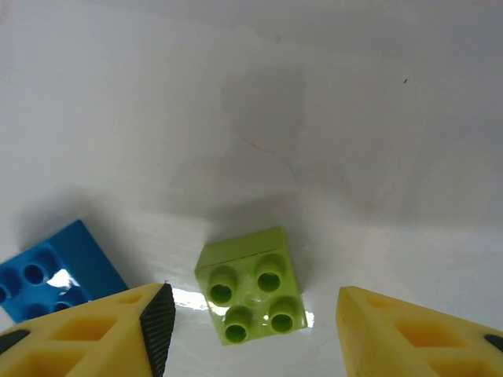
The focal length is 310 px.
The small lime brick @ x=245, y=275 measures 30 mm across.
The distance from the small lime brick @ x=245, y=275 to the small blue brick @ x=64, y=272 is 62 mm.
